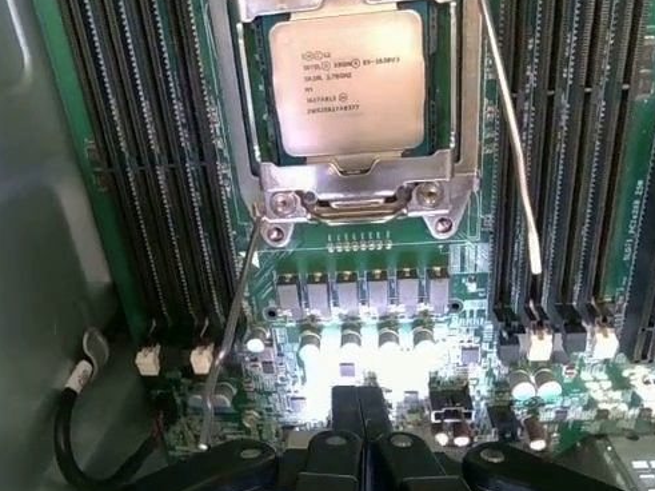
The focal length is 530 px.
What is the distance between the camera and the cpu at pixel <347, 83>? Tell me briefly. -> The estimated depth of the cpu at pixel <347, 83> from the camera is 15.0 cm.
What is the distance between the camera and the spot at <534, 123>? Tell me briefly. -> The estimated depth of the spot at <534, 123> from the camera is 15.5 cm.
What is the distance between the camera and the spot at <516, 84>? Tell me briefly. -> The estimated depth of the spot at <516, 84> from the camera is 15.1 cm.
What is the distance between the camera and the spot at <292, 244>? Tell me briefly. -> The estimated depth of the spot at <292, 244> from the camera is 18.1 cm.
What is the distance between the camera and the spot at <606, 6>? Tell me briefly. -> The estimated depth of the spot at <606, 6> from the camera is 14.2 cm.
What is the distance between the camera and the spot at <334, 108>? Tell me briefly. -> The estimated depth of the spot at <334, 108> from the camera is 15.3 cm.
